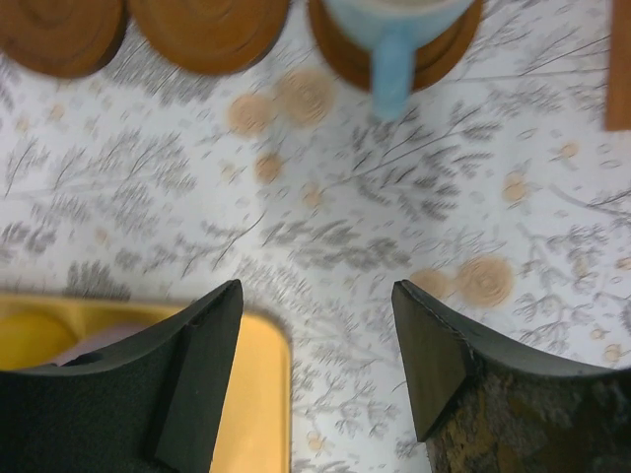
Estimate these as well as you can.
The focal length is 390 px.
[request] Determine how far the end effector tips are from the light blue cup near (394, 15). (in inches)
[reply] About 4.3 inches straight-line.
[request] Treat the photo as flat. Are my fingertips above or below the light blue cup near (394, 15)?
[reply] The fingertips appear below the light blue cup near (394, 15) in the photo.
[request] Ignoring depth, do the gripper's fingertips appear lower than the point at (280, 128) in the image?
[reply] Yes.
